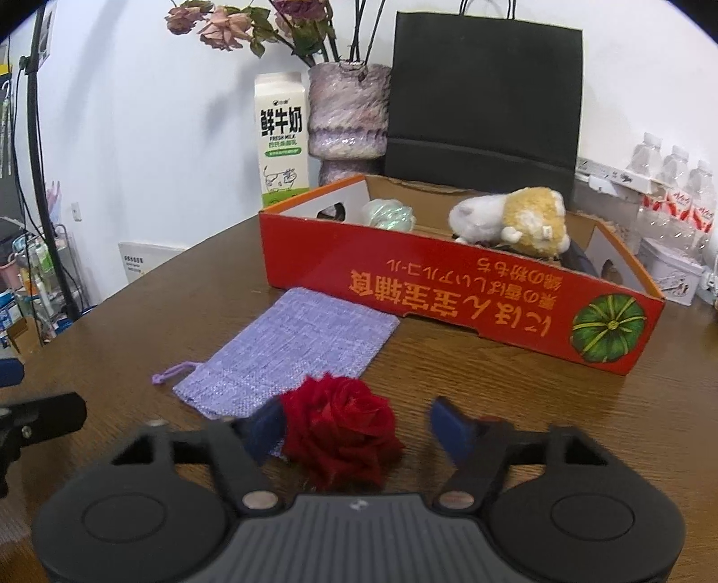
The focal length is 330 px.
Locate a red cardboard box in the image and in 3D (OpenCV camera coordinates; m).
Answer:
[449, 301], at (0.064, -0.016, 0.234)

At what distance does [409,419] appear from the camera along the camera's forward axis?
0.180 metres

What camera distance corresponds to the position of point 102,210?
898 millimetres

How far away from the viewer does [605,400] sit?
183 millimetres

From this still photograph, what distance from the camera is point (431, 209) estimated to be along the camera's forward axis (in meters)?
0.425

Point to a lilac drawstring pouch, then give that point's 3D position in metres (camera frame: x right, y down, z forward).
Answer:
(287, 350), at (-0.048, 0.018, 0.219)

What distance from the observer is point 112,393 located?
183 millimetres

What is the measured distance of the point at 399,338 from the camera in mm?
240

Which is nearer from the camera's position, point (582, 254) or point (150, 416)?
point (150, 416)

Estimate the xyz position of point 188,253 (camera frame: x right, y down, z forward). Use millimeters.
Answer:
(-225, -92, 391)

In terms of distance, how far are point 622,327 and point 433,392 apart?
14.7 centimetres

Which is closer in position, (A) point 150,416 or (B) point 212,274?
(A) point 150,416

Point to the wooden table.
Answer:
(516, 417)

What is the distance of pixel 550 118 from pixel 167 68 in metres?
0.848

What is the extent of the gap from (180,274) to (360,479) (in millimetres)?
314

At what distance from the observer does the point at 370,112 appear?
15.55 inches

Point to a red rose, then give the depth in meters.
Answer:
(341, 431), 0.128 meters

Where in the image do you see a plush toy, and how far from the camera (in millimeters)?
[516,220], 236 millimeters

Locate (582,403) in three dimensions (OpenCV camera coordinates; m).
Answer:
(0.149, 0.054, 0.183)

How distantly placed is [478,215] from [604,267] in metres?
0.157

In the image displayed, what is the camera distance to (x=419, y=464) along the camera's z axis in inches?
6.06

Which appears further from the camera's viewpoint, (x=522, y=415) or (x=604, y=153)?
(x=604, y=153)
